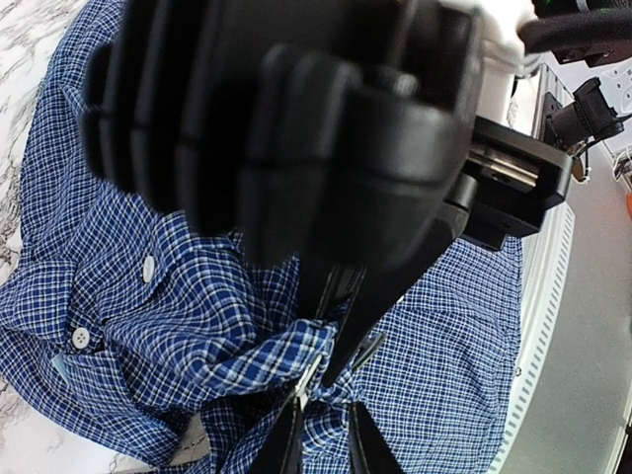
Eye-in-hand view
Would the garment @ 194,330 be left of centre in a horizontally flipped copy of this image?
no

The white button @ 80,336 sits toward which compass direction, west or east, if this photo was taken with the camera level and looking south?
east

